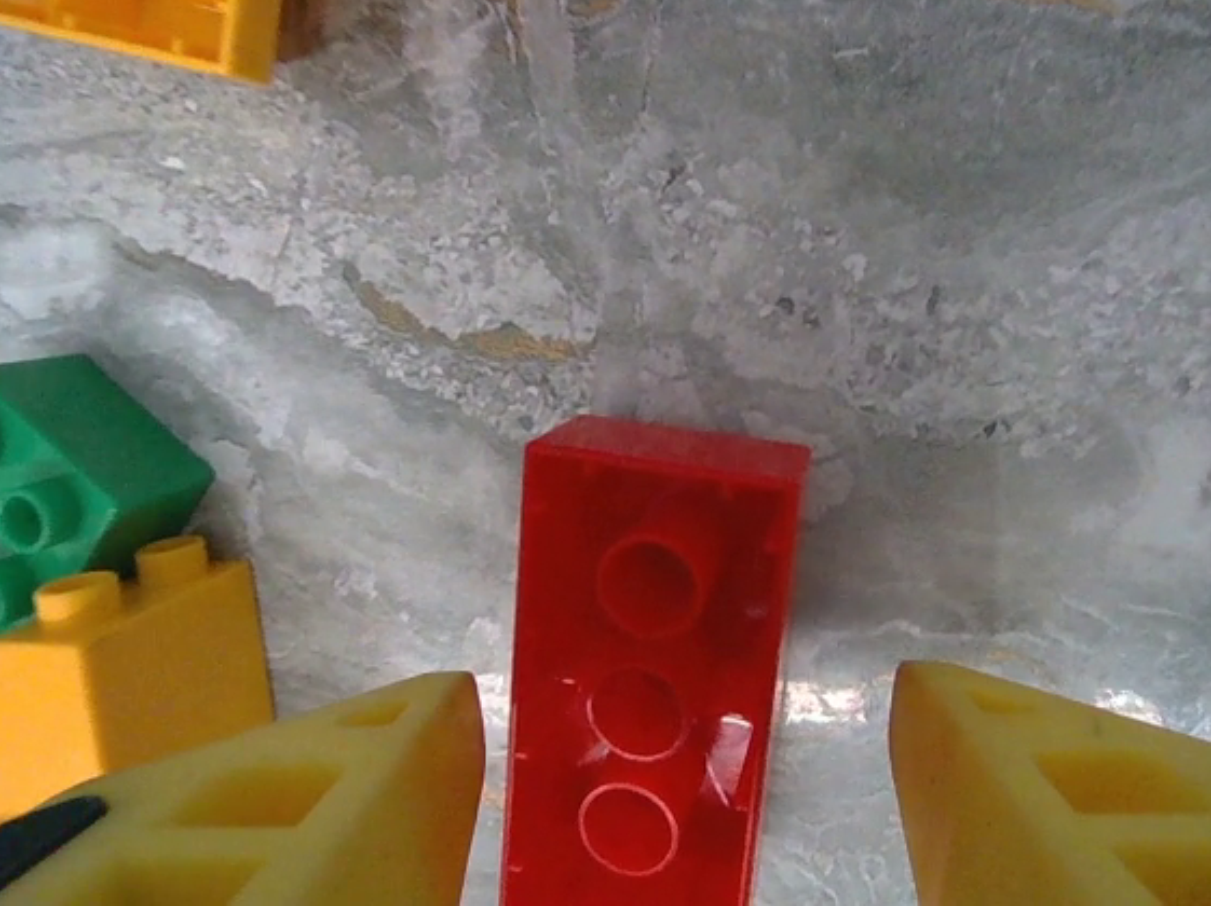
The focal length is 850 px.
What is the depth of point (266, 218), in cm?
12.6
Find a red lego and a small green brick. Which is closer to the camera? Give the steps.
Red lego: at (659, 529), depth ~ 9.4 cm
Small green brick: at (87, 475), depth ~ 11.8 cm
Comparison: 9.4 < 11.8
Closer to the camera: red lego
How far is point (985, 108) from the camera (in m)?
0.101
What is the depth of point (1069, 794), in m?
0.072
